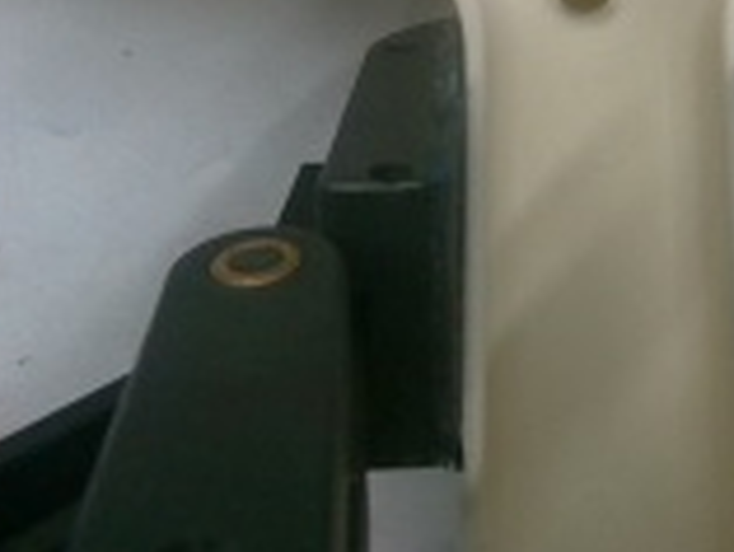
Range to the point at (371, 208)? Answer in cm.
roughly 6.3 cm
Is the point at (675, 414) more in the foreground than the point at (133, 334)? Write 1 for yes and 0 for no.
1
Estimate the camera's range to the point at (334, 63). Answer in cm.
roughly 11.1 cm
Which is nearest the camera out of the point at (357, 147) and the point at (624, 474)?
the point at (357, 147)
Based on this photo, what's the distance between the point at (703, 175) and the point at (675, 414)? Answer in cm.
roughly 2.2 cm
